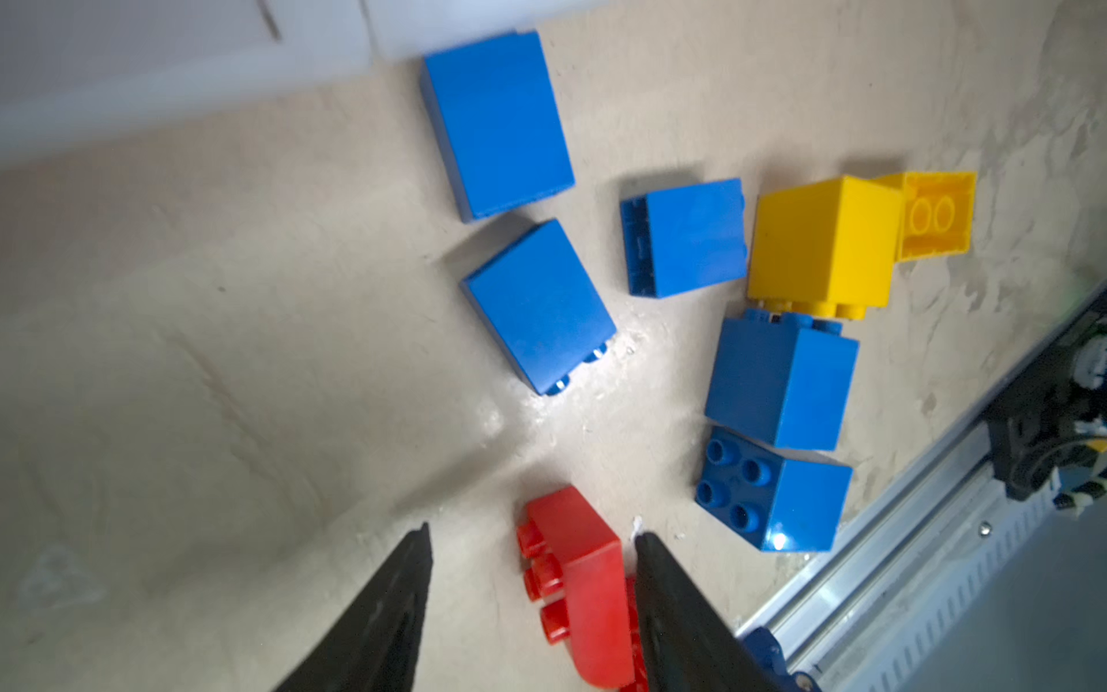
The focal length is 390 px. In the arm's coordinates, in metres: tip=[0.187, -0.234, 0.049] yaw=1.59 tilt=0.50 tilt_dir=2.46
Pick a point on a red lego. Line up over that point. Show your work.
Red lego: at (590, 587)
Where the gripper would land: (495, 487)
Gap right in the image ~ 0.021 m
Gap up in the image ~ -0.018 m
Image right, in the arm's axes = (cos(yaw), sin(yaw)) = (cos(1.59), sin(1.59)) = (-0.019, 1.000)
Image up, in the arm's axes = (-sin(yaw), cos(yaw)) = (-1.000, -0.019)
Move = gap right * image right + gap up * image up = 0.021 * (-0.019, 1.000) + (-0.018) * (-1.000, -0.019) = (0.018, 0.021) m
Goal = tip + move = (0.187, -0.234) + (0.018, 0.021) = (0.205, -0.213) m
Distance to move = sqrt(0.018**2 + 0.021**2) = 0.028 m
Lined up before the move (within 0.02 m)? 0.028 >= 0.02, so no
